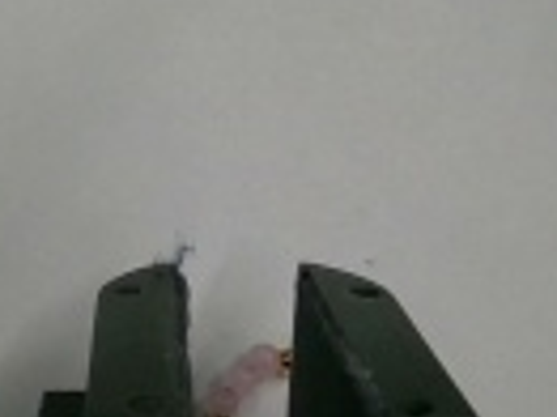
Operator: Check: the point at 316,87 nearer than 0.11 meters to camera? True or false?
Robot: false
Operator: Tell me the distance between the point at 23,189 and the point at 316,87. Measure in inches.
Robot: 2.1
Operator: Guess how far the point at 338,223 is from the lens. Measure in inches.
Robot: 5.7
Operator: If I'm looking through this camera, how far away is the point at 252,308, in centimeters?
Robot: 13.4
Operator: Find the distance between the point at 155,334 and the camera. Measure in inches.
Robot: 3.4
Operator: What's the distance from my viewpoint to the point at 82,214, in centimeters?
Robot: 13.5
